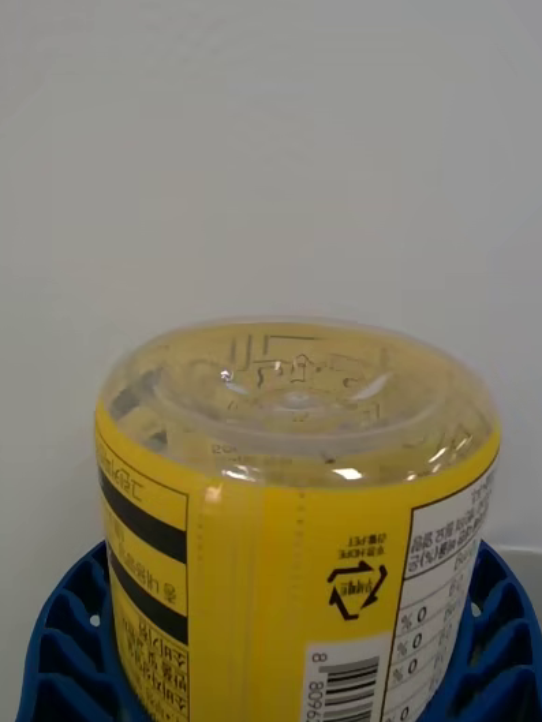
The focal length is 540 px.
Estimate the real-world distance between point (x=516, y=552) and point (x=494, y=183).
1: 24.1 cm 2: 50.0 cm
1
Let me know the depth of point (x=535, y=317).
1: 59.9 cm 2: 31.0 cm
2
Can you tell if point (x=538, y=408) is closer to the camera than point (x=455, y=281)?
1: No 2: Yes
1
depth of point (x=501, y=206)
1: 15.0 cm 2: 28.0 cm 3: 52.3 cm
2
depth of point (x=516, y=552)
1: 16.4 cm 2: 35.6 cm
2
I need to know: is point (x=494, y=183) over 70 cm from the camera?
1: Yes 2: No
2
